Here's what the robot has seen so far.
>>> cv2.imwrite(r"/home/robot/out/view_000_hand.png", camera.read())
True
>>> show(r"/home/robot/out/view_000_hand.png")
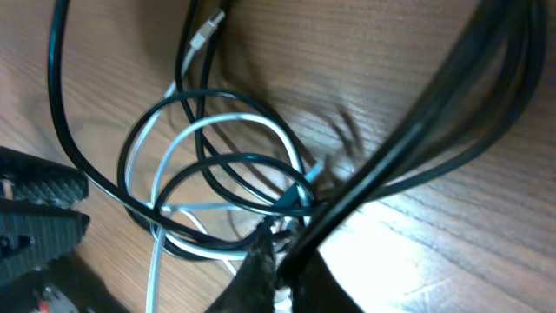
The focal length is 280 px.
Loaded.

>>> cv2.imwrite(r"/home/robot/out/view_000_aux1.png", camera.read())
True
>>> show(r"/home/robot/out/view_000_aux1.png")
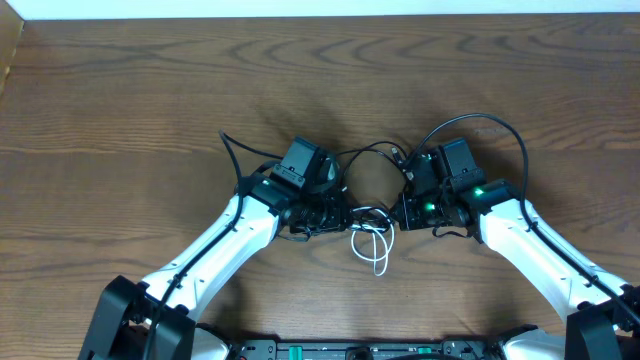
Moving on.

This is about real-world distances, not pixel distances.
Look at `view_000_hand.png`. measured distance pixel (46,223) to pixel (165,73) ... 13.1 cm.
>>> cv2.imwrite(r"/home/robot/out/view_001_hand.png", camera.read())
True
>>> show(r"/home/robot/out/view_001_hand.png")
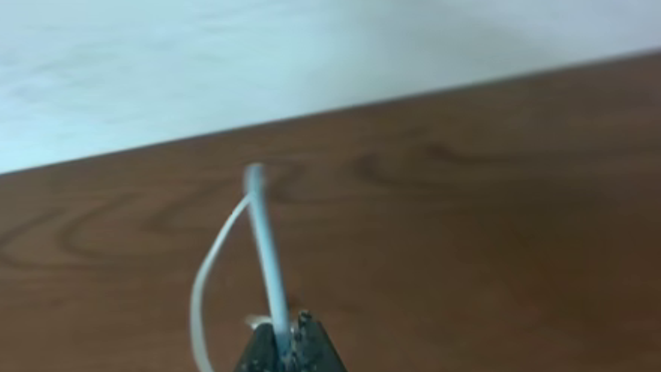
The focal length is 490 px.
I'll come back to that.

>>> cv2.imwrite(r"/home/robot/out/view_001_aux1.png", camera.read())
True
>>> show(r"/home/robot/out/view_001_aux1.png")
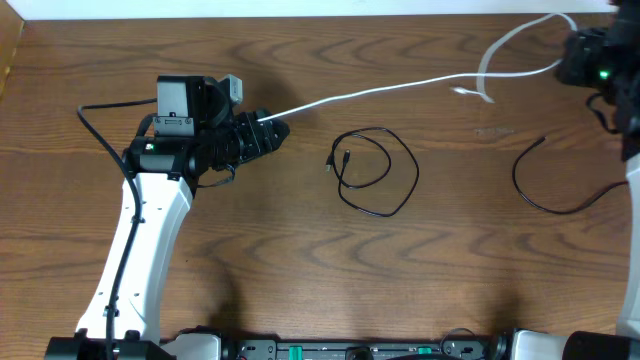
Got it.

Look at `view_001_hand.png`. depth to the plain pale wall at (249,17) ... 42.6 cm.
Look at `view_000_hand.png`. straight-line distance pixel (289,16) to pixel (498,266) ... 15.3 cm.
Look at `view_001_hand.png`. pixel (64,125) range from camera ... 50.4 cm.
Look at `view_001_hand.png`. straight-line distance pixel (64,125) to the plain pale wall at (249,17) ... 24.6 cm.
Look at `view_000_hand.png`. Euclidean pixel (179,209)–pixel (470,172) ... 18.7 cm.
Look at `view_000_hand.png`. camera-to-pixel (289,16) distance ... 14.7 cm.
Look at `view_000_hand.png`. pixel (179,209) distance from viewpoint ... 21.5 cm.
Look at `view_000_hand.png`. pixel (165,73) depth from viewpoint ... 20.1 cm.
